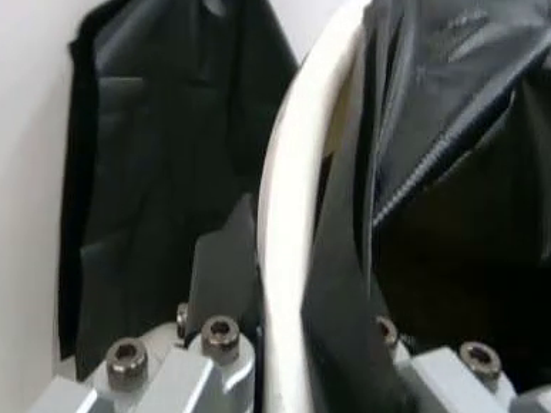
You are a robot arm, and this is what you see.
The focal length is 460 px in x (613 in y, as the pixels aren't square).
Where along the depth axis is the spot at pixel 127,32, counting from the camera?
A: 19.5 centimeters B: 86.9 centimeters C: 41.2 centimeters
C
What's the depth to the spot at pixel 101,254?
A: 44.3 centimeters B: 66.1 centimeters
A
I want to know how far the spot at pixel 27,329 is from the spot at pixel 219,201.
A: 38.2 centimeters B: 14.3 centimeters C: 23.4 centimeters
C
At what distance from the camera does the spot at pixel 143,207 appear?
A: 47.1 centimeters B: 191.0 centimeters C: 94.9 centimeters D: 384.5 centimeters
A
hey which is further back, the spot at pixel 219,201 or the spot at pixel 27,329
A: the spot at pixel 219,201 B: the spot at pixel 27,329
A
